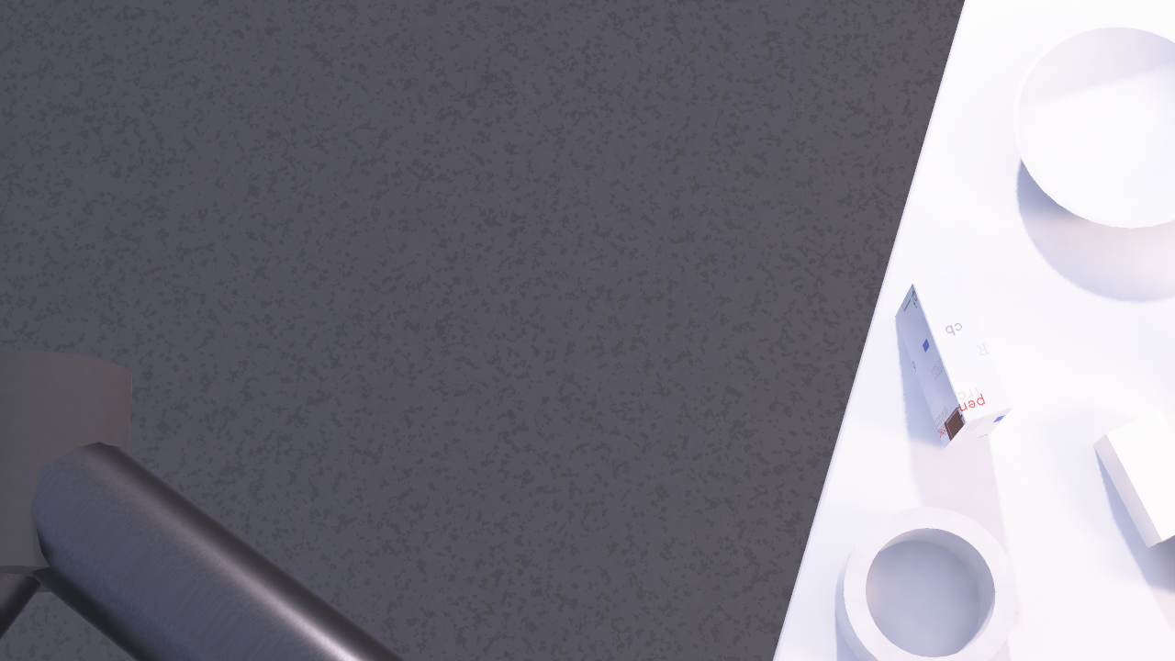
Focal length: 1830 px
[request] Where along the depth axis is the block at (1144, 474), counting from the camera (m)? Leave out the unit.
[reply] 1.1
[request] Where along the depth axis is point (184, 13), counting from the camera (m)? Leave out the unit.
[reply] 2.3
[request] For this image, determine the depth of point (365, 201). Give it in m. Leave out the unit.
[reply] 2.2
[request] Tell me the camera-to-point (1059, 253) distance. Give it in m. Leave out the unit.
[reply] 1.2
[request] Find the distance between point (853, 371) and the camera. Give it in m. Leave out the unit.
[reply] 2.1
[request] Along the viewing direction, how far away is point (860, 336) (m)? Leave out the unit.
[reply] 2.1
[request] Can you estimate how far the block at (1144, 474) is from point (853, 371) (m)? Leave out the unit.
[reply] 1.0
